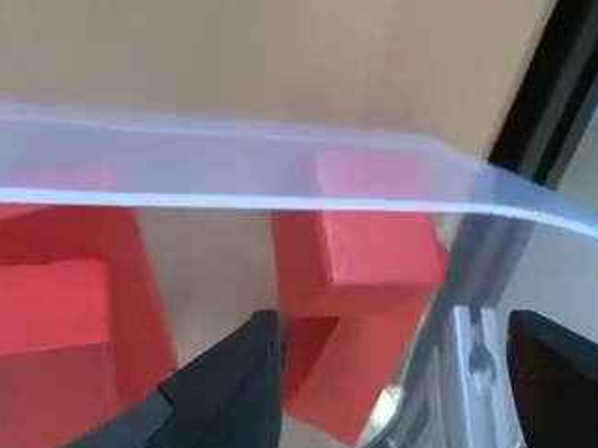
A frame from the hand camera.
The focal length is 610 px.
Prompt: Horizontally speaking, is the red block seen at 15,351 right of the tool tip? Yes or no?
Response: no

